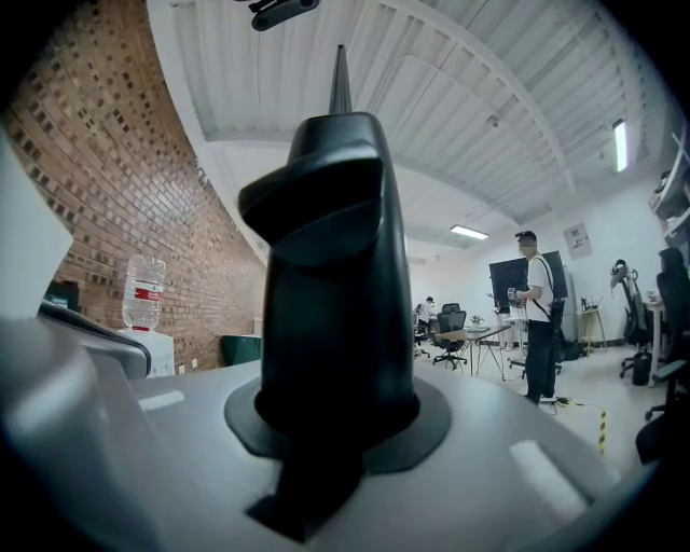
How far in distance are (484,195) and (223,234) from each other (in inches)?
147.74

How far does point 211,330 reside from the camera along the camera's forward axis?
152.6cm

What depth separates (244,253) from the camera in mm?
2529

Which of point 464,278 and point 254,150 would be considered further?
point 464,278

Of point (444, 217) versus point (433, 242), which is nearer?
point (444, 217)

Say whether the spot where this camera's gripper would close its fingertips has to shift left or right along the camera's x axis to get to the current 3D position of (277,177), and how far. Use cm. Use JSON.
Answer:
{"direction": "left", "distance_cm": 2.8}

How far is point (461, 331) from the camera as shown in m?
1.654

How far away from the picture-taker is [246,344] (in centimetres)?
177.8

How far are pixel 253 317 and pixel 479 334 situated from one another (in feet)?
12.523

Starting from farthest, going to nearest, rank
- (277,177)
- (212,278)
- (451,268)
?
(451,268)
(212,278)
(277,177)

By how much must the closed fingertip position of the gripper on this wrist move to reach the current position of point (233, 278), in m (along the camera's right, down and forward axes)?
(-1.654, 0.045, 2.062)

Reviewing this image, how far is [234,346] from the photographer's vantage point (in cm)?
169.7

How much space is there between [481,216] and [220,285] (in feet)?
14.254

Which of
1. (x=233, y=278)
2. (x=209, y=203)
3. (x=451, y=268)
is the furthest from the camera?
(x=451, y=268)

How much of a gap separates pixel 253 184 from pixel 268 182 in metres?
0.011

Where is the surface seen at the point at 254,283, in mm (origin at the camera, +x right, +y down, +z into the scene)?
(-1921, 234, 3249)

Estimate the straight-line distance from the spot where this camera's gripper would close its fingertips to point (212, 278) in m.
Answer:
2.111

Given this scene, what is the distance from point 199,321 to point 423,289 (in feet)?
17.315

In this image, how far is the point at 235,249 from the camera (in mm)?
2169

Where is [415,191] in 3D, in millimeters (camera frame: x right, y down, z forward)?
(1009, -1144, 2058)

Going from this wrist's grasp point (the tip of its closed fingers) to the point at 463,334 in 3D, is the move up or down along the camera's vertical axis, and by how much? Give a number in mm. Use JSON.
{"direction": "down", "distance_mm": 608}

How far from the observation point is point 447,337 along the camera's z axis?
1.489 meters

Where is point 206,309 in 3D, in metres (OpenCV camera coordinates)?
(-1.501, 0.412, 1.441)

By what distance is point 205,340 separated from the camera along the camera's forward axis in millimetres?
1369

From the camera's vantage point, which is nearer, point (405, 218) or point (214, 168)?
point (214, 168)

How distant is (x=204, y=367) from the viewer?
1.263m

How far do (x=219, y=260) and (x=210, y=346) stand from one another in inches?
40.52
